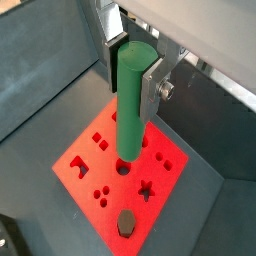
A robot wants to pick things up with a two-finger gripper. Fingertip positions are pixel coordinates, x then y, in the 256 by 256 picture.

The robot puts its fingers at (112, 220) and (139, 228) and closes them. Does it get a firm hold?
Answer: Yes

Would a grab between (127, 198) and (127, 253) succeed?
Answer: Yes

